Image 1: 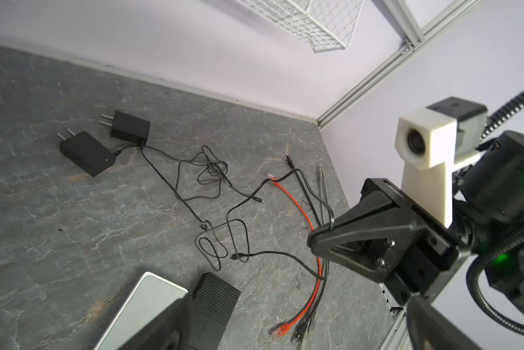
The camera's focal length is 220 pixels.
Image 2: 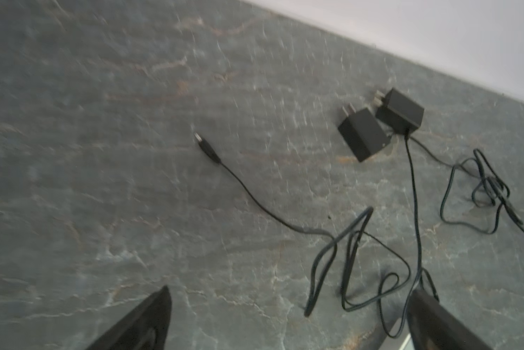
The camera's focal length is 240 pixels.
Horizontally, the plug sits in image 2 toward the right.
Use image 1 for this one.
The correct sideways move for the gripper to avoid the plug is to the right.
